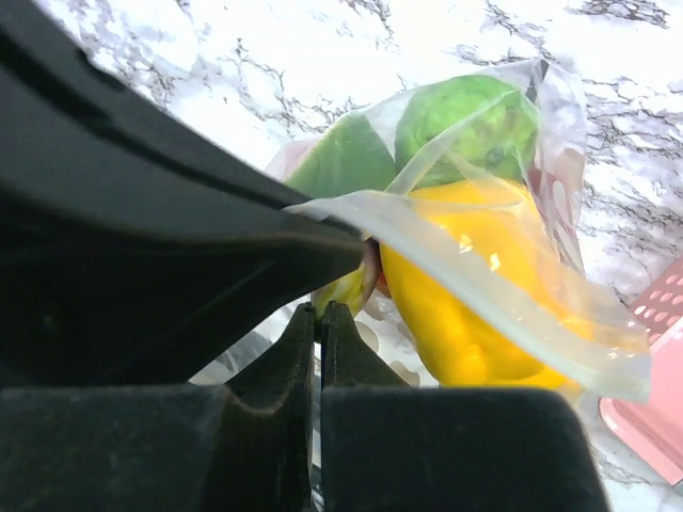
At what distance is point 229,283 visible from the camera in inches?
3.70

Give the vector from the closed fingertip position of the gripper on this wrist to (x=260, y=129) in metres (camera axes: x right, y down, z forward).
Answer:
(-0.069, -0.136, 0.226)

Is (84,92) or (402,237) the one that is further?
(402,237)

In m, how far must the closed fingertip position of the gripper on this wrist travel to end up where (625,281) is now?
0.28

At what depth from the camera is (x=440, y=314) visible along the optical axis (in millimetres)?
141

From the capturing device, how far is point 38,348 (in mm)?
69

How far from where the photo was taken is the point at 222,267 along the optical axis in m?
0.09

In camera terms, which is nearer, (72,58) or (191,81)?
(72,58)

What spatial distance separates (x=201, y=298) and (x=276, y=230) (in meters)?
0.02

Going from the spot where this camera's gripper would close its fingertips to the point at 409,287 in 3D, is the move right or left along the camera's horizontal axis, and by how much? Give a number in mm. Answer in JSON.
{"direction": "right", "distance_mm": 28}

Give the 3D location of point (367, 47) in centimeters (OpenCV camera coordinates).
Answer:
(1.9, -17.8, 35.0)

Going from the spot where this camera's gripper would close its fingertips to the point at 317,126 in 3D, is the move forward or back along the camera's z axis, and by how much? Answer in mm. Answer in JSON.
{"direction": "forward", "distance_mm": 214}

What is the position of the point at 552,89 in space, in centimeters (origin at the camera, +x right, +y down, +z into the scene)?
(16.0, -13.1, 31.9)

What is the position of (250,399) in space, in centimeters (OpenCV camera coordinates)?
(-1.6, 2.4, 7.1)

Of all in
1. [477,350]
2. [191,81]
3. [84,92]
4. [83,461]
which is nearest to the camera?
[83,461]

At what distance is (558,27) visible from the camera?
318 millimetres

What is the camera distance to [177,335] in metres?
0.09

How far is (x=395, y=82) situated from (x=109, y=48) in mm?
285

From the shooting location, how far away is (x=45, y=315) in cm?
7.3

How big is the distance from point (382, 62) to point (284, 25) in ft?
0.31

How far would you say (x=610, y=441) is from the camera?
1.067 ft

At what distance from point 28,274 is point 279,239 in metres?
0.04

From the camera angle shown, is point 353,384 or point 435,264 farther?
point 435,264

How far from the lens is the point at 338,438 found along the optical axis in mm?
31

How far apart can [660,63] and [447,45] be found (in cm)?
15.5

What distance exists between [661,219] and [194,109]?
0.40m

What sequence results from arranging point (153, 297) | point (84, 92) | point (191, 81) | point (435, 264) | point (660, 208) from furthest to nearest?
point (191, 81) > point (660, 208) > point (435, 264) > point (153, 297) > point (84, 92)
